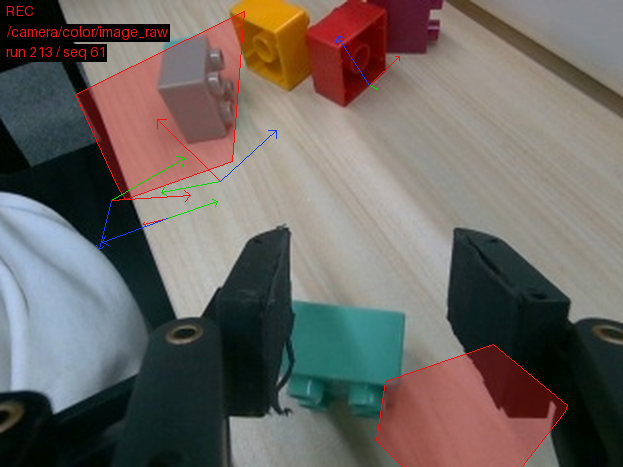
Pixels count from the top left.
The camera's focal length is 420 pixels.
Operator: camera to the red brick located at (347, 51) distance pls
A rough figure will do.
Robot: Approximately 0.18 m
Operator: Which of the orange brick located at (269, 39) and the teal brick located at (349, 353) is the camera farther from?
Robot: The orange brick
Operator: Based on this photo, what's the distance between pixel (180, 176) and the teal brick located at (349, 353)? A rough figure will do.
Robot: Approximately 0.12 m
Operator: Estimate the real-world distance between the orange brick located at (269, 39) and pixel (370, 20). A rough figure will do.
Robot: Approximately 0.05 m
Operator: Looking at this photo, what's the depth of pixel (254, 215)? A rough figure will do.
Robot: Approximately 0.17 m
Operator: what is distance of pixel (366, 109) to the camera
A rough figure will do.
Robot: Approximately 0.19 m
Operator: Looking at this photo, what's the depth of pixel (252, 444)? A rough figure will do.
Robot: Approximately 0.13 m
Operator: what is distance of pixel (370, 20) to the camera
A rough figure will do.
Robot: Approximately 0.17 m
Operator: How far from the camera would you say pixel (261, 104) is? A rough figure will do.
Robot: Approximately 0.20 m
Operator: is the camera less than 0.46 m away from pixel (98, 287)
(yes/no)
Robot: Yes
